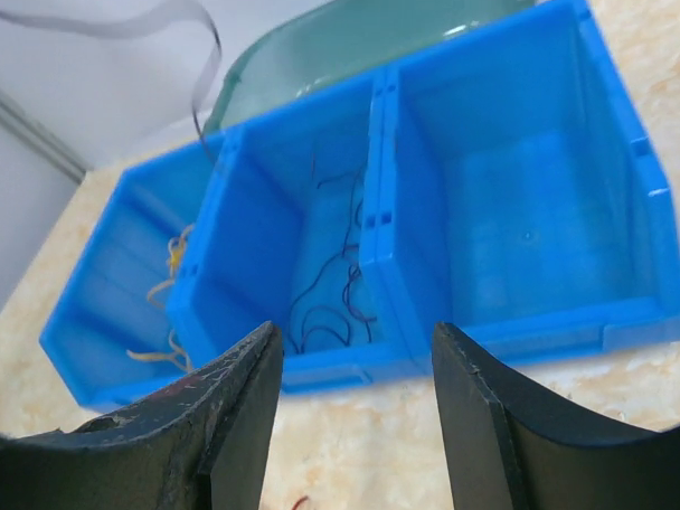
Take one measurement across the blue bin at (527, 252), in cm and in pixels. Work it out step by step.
Physical span ~ 15.3 cm
Opposite edges: (376, 208), (657, 160)
Apparent span = sqrt((657 - 376)**2 + (208 - 160)**2) = 285 px
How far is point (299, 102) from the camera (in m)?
0.426
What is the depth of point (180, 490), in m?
0.066
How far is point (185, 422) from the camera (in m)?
0.074
